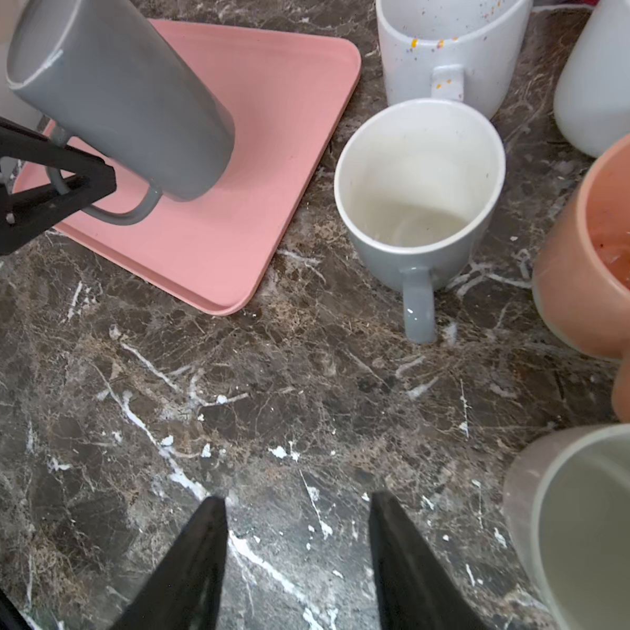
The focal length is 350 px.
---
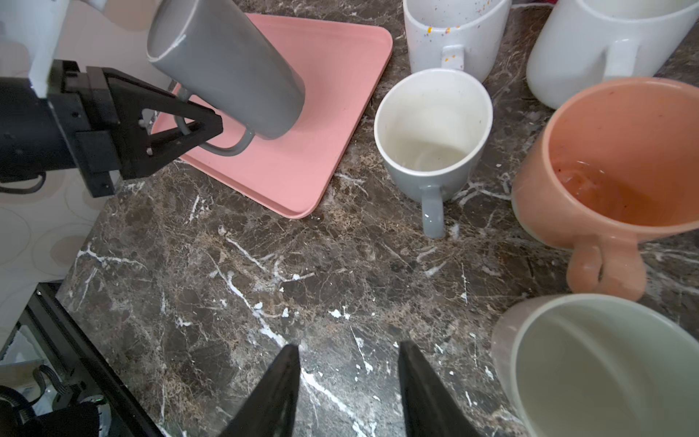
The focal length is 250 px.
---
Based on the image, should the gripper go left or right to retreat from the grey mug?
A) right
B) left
A

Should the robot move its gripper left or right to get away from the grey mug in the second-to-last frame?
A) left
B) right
B

